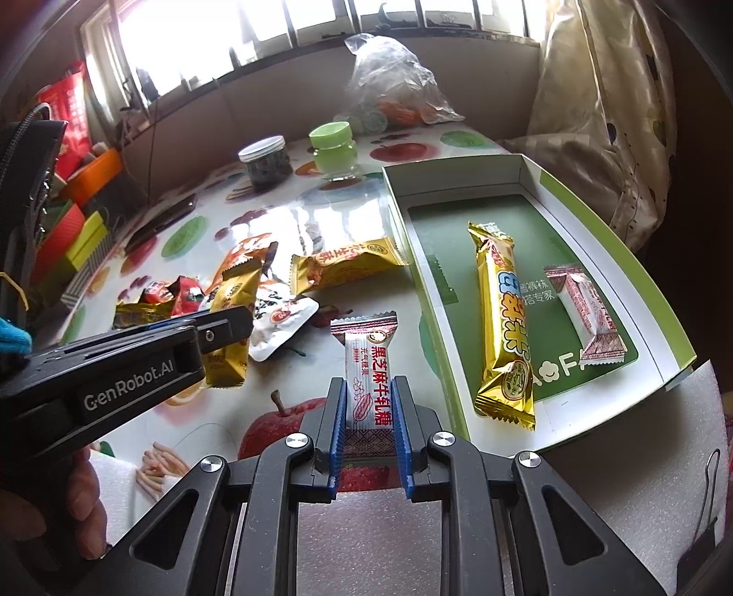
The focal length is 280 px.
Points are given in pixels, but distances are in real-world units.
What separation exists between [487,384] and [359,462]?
0.063 metres

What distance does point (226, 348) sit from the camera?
136mm

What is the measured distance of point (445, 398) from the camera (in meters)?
0.132

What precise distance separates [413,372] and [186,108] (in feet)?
2.422

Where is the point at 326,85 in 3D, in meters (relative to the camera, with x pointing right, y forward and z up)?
(-0.083, 0.455, 0.485)

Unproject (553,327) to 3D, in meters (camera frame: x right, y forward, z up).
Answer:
(0.111, 0.141, -0.009)

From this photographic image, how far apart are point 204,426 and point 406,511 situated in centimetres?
12.9

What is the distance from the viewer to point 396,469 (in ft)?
0.383

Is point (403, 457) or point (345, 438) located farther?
point (345, 438)

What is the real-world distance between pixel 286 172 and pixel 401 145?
0.177m

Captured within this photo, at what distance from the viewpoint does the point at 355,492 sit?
0.106 metres

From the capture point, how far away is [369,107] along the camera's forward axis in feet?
1.333

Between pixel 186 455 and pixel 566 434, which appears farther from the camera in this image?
pixel 186 455

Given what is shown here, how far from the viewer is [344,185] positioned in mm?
304

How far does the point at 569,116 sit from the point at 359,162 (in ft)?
1.787

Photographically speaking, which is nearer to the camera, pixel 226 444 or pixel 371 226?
pixel 226 444

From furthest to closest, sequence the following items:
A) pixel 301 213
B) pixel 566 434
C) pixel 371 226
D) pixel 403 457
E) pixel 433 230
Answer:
pixel 301 213
pixel 371 226
pixel 433 230
pixel 566 434
pixel 403 457

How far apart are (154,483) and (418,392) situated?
0.599 ft

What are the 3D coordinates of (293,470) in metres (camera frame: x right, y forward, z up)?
(-0.020, 0.069, -0.045)

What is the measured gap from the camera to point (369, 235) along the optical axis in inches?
9.06

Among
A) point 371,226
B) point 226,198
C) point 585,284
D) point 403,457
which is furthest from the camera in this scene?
point 226,198

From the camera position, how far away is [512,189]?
23.4cm

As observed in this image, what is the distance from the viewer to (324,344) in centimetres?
16.9
